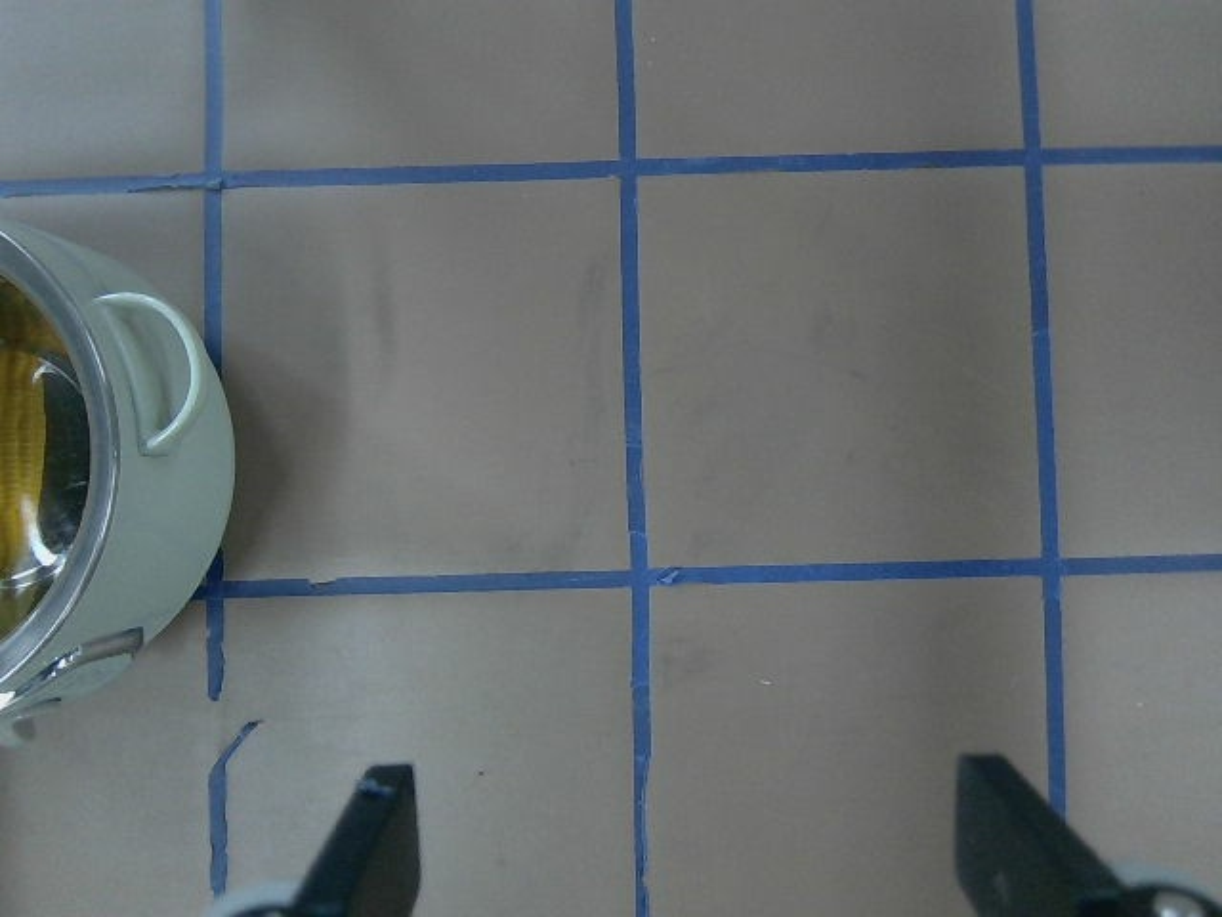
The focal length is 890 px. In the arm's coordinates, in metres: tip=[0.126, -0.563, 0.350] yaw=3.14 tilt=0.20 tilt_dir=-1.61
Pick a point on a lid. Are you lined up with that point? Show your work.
Lid: at (44, 421)
Spot straight below the gripper: (639, 619)
Error right in the picture ≈ -0.310 m
Error up in the picture ≈ 0.113 m
Picture right, in the arm's axes = (cos(yaw), sin(yaw)) = (cos(3.14), sin(3.14)) = (-1.000, 0.002)
Picture up, in the arm's axes = (-sin(yaw), cos(yaw)) = (-0.002, -1.000)
Move = error right × picture right + error up × picture up = -0.310 × (-1.000, 0.002) + 0.113 × (-0.002, -1.000) = (0.310, -0.114) m
Target = tip + move = (0.126, -0.563) + (0.310, -0.114) = (0.436, -0.677) m
Length of the move = √(0.310² + (-0.114)²) = 0.330 m
Lined up (within 0.02 m)? 0.330 ≥ 0.02, so no
